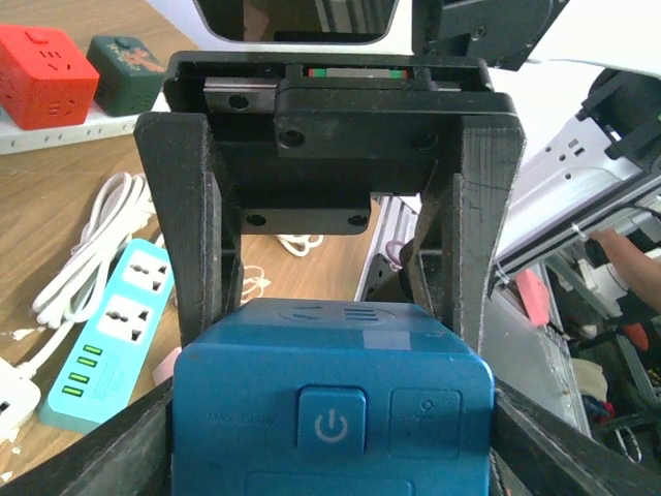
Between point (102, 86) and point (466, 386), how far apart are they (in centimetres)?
45.6

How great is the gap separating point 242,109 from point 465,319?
0.304ft

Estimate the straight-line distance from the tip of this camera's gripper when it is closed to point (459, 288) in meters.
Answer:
0.044

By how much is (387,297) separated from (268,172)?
420 millimetres

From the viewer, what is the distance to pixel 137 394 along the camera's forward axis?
0.323m

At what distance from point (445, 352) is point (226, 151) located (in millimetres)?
101

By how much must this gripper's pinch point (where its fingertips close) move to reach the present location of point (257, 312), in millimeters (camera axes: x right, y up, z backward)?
(-19, 19, -7)

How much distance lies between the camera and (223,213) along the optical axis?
0.429ft

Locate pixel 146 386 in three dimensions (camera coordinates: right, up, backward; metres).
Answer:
(-0.150, -0.110, -0.329)

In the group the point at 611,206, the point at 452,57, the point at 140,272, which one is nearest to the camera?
the point at 452,57

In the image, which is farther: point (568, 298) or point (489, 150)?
point (568, 298)

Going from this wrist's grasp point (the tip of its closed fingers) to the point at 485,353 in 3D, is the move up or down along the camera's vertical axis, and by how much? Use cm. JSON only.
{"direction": "down", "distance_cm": 14.1}

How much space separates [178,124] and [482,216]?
0.281ft

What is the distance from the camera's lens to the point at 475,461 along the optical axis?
0.075m

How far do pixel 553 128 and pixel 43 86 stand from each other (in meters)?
0.666

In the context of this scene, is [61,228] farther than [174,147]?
Yes

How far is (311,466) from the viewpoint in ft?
0.243

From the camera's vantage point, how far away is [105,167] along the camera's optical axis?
42.1 cm

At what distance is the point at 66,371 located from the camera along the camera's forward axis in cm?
27.4

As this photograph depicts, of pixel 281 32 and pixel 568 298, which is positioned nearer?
pixel 281 32

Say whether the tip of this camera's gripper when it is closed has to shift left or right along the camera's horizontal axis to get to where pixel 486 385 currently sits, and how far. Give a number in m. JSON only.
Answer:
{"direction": "right", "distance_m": 0.028}

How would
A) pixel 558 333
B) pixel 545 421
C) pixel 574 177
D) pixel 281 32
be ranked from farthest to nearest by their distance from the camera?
pixel 558 333, pixel 574 177, pixel 281 32, pixel 545 421

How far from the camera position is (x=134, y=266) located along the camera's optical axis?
35.0 cm

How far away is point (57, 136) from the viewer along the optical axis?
1.258 feet

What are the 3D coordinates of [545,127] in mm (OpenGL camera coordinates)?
(345, 198, -638)

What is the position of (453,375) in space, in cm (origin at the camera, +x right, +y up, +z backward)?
(2.3, -2.2, -7.3)

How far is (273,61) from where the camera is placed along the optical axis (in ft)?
0.404
